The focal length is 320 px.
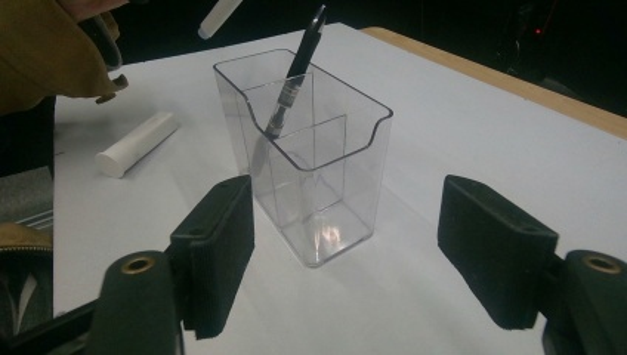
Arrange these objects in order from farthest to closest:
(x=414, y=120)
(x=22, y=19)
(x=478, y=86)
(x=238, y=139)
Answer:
(x=478, y=86) > (x=414, y=120) > (x=22, y=19) > (x=238, y=139)

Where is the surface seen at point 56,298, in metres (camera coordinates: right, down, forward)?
(-0.166, 0.078, 0.206)

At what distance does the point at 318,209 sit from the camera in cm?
18.2

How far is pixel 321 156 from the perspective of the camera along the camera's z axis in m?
0.22

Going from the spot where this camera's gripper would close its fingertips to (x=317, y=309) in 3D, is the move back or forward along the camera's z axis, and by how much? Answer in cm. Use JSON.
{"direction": "forward", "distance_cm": 8.4}

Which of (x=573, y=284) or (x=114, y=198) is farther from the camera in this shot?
(x=114, y=198)

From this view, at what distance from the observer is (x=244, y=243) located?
89mm

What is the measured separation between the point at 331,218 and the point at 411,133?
0.19 m

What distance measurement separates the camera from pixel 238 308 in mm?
198

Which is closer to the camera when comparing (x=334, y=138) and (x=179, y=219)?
(x=334, y=138)

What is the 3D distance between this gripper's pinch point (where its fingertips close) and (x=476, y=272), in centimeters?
4.9

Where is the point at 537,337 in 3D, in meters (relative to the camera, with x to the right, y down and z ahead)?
(0.128, 0.092, 0.182)

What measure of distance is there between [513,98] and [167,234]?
422 mm

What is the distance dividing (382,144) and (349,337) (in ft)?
0.37

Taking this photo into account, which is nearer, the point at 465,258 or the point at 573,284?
the point at 573,284

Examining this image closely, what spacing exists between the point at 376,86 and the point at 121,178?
1.050 ft

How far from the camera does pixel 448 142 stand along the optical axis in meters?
0.33

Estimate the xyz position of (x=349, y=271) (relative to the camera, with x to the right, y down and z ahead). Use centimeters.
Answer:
(2.5, 6.4, 21.7)

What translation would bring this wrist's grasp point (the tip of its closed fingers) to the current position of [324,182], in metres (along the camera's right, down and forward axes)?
(-0.003, -0.004, 0.059)

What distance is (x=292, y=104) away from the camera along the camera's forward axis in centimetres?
23.6

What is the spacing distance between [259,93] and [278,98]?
0.02 meters

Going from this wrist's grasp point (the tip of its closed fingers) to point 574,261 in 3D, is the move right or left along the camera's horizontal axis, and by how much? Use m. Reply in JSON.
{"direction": "right", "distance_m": 0.041}

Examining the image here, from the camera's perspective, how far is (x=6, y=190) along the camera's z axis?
3.990 ft

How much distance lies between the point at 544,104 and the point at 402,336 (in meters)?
0.41

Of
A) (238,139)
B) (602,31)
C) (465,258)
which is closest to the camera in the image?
(465,258)

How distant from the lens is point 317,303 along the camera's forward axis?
20.0 cm

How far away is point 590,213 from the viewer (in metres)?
0.25
